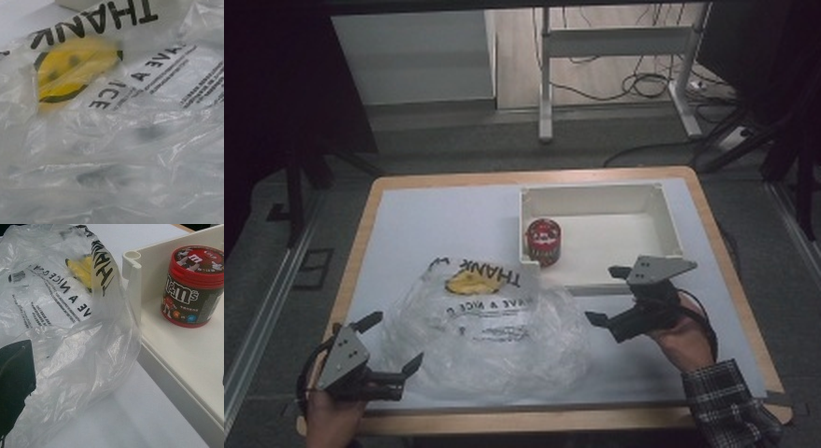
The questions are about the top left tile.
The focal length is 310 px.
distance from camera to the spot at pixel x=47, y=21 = 0.389 metres.
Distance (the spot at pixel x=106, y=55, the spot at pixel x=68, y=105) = 0.068 metres.
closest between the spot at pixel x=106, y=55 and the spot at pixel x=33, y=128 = The spot at pixel x=33, y=128.
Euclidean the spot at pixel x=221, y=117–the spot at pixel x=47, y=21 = 0.268 metres.
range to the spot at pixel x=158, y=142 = 0.193 metres.
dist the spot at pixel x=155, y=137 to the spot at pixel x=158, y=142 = 0.010 metres.
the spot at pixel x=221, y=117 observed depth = 0.207 metres.
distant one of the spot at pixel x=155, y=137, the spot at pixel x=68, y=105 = The spot at pixel x=68, y=105.
